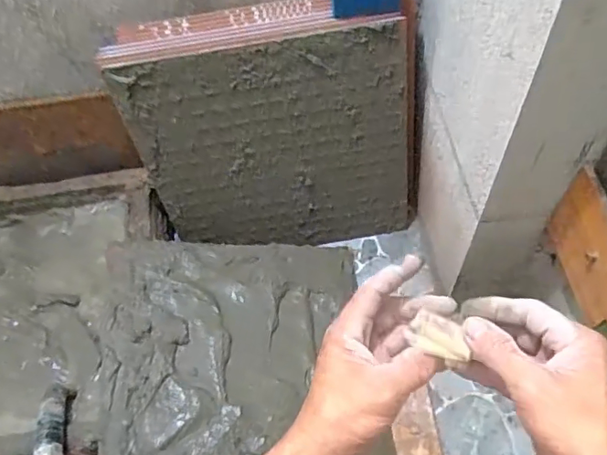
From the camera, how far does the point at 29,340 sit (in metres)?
0.794

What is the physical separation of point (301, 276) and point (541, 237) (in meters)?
0.358

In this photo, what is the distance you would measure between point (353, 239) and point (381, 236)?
5.1 cm

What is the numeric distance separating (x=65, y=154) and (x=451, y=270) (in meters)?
0.657

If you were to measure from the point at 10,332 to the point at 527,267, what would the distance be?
2.469ft

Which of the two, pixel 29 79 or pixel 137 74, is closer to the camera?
pixel 137 74

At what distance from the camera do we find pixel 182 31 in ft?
2.314

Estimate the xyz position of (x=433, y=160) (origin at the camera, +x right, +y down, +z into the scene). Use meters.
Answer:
(0.195, -0.100, 0.789)

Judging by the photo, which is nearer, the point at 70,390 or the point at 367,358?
the point at 367,358

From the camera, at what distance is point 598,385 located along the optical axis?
30.5cm

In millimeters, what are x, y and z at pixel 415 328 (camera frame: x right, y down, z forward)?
(80, 72, 376)

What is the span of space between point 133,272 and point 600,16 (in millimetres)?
639

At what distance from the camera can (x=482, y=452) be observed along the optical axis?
2.418 ft

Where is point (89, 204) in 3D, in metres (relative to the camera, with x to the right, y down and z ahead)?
(-0.368, -0.040, 0.933)

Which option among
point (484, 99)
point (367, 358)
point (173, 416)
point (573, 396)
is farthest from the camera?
point (173, 416)

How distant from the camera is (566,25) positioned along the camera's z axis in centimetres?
41.1

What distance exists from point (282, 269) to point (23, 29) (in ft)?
1.560

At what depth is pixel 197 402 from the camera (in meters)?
0.691

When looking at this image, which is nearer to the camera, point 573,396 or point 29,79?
point 573,396

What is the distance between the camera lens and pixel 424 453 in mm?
738

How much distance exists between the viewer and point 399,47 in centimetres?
69.3

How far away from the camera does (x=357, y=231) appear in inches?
36.55

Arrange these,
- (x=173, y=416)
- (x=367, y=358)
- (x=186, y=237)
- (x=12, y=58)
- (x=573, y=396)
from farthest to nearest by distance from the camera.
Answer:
(x=186, y=237), (x=12, y=58), (x=173, y=416), (x=367, y=358), (x=573, y=396)
